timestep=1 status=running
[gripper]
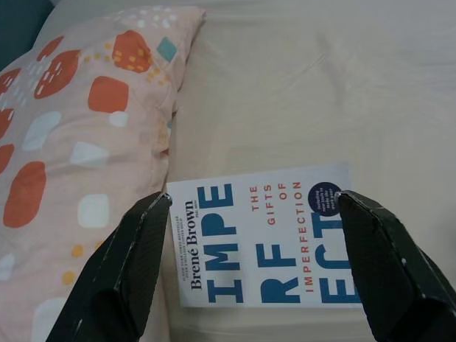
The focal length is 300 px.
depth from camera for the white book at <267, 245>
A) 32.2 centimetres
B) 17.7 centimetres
A

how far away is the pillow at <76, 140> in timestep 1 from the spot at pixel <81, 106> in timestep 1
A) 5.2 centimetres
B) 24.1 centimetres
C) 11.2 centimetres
A

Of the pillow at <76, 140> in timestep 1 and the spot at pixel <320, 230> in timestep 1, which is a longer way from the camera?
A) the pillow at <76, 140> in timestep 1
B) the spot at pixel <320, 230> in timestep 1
A

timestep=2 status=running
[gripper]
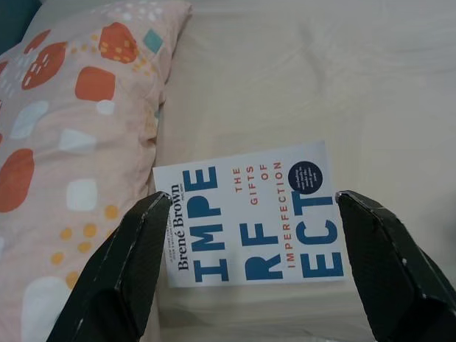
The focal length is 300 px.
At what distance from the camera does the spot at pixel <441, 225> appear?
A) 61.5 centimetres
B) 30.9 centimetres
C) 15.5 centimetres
B

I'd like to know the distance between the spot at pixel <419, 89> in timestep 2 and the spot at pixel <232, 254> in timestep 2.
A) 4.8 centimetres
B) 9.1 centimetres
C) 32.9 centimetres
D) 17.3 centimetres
C

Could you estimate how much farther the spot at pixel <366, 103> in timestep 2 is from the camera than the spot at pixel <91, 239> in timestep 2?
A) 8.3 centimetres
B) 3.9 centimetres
A

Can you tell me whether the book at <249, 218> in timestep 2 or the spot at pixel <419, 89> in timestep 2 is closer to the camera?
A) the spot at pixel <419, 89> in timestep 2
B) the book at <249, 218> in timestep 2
B

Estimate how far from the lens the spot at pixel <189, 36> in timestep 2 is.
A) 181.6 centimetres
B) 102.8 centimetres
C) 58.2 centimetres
C

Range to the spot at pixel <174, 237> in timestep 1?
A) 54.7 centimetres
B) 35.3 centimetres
B

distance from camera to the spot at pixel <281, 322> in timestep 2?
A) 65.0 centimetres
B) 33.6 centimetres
B

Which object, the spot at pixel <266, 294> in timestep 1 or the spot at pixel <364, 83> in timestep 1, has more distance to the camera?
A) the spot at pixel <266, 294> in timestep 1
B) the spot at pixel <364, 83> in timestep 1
B

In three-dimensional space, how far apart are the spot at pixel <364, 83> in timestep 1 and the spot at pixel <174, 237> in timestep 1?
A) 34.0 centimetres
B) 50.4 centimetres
A

